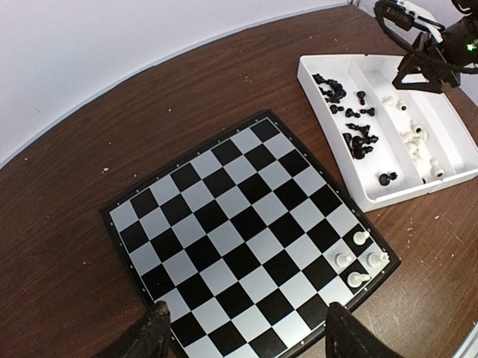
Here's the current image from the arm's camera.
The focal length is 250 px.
Looking down the gripper's axis, the fingertips are behind the board at (233, 235) by 17 cm.
To be in line with the white pawn at (355, 279), the fingertips should slide 12 cm to the right.
Along the gripper's pointing direction, the white pawn at (355, 279) lies ahead of the fingertips by 12 cm.
With the gripper as reference, the board at (233, 235) sits to the left.
